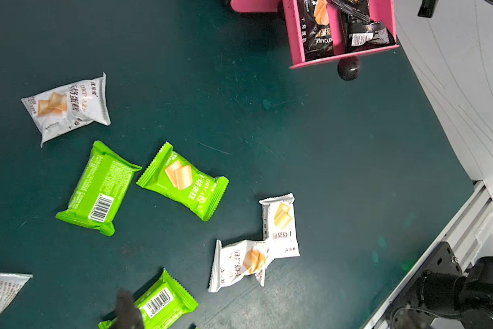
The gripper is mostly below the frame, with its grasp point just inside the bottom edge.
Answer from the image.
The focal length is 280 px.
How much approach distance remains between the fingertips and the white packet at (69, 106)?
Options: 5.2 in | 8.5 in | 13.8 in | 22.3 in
8.5 in
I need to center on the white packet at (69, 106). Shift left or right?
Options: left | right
left
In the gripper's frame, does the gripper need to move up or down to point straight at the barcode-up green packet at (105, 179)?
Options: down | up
down
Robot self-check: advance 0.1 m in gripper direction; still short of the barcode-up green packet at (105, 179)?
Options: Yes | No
Yes
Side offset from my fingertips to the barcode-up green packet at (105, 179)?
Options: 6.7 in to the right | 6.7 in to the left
6.7 in to the left
